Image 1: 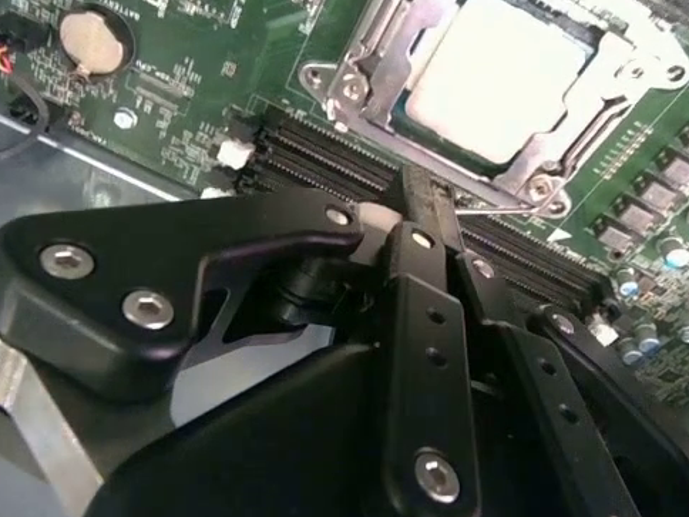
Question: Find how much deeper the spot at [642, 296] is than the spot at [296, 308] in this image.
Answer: 10.4 cm.

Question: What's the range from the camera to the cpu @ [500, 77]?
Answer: 16.2 cm.

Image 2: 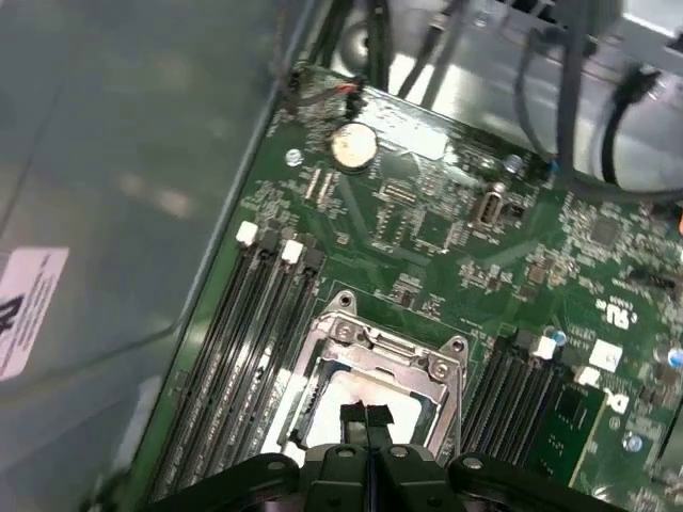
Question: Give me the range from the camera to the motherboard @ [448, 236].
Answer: 19.7 cm.

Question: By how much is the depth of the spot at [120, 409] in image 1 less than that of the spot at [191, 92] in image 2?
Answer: 4.8 cm.

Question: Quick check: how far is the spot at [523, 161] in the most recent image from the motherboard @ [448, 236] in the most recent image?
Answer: 5.0 cm.

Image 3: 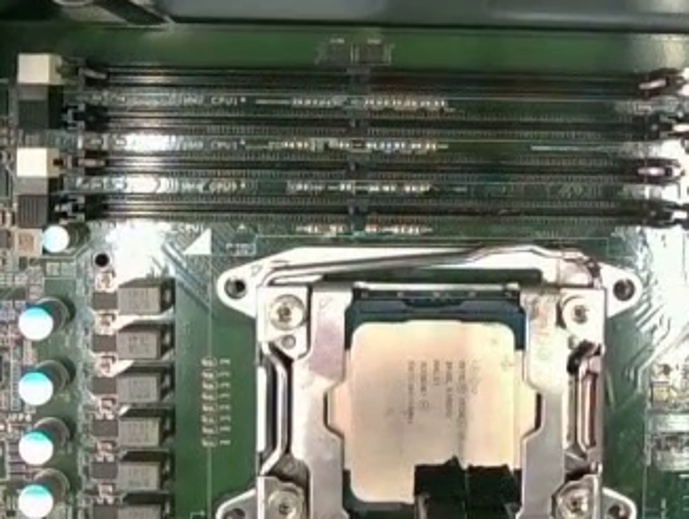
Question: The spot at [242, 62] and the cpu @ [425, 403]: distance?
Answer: 9.3 cm.

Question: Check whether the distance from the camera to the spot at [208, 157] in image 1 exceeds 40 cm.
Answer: Nope.

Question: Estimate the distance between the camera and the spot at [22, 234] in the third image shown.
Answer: 20.8 cm.

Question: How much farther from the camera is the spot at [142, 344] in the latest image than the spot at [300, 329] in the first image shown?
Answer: 9.0 cm.

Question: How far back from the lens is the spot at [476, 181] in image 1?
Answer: 19.1 cm.

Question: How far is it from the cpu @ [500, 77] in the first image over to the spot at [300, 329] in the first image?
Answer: 10.0 cm.

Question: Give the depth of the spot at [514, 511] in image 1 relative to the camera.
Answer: 7.2 cm.

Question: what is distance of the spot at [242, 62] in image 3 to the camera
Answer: 20.1 cm.

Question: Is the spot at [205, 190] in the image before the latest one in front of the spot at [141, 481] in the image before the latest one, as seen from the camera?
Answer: Yep.

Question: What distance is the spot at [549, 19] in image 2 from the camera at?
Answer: 20.3 cm.

